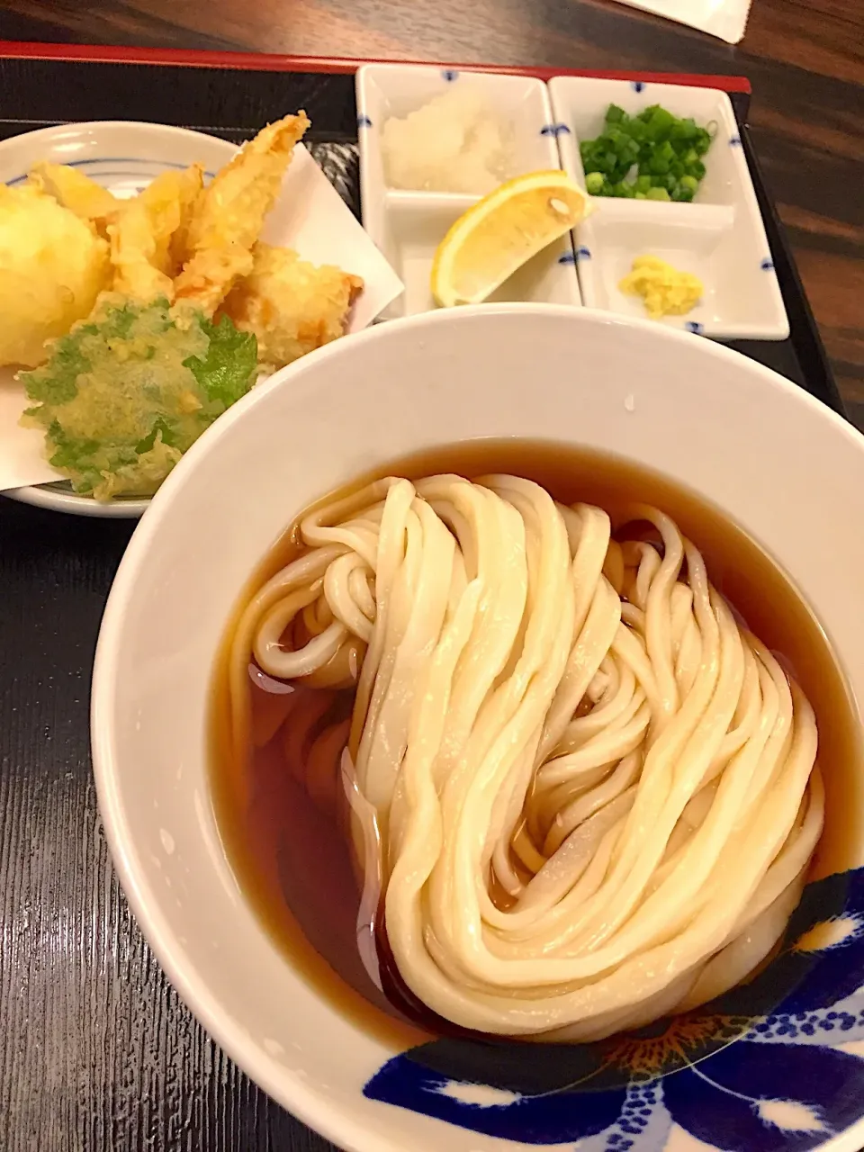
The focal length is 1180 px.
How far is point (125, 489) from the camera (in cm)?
30.4
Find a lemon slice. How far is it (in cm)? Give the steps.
Position in the image: (504, 235)
Endpoints: (432, 292), (571, 180)
Apparent span = sqrt((571 - 432)^2 + (292 - 180)^2) = 179 px
True span: about 5.7 cm
Distance = focal length * true span / apparent span = 1180 * 5.7 / 179 = 37.6 cm
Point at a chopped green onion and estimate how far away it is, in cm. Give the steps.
Position in the image: (646, 155)
Endpoints: (582, 161), (710, 147)
Apparent span = sqrt((710 - 582)^2 + (161 - 147)^2) = 129 px
True span: about 4.5 cm
Distance = focal length * true span / apparent span = 1180 * 4.5 / 129 = 41.2 cm
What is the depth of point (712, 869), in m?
0.24
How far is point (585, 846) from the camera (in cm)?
25.5
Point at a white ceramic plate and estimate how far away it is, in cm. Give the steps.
Position in the image: (674, 229)
Endpoints: (582, 76), (760, 338)
Apparent span = sqrt((760 - 582)^2 + (338 - 76)^2) = 317 px
True span: about 10.9 cm
Distance = focal length * true span / apparent span = 1180 * 10.9 / 317 = 40.6 cm
